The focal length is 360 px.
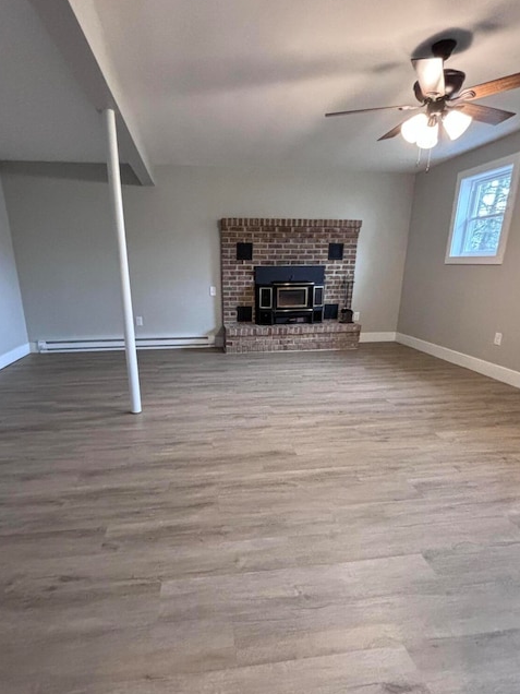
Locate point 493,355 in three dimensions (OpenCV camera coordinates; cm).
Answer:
(262, 14, 418)

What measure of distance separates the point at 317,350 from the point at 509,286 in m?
2.37

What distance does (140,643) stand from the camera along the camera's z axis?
107cm

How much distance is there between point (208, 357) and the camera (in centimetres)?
497

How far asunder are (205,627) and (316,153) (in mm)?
4914

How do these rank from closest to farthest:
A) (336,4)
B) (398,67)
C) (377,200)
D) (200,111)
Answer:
(336,4) → (398,67) → (200,111) → (377,200)

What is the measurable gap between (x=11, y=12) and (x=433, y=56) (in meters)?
2.54

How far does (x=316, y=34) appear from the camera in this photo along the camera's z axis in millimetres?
2393

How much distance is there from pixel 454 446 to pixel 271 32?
2.87 m

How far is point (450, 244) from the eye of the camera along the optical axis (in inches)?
195

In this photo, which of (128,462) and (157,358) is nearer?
(128,462)

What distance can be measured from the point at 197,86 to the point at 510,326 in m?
3.76

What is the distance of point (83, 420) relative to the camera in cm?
285

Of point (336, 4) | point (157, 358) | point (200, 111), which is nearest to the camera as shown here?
point (336, 4)

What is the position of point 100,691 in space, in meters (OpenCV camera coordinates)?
(-0.48, 1.03, 0.92)

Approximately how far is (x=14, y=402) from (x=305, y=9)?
12.0ft

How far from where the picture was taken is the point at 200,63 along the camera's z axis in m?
2.66

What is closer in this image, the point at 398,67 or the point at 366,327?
the point at 398,67

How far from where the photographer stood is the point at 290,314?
5.54 m

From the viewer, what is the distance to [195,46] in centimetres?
246

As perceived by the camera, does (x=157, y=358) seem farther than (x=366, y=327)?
No

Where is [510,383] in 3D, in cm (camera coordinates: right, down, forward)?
(265, 43, 391)

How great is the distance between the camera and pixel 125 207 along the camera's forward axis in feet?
16.9
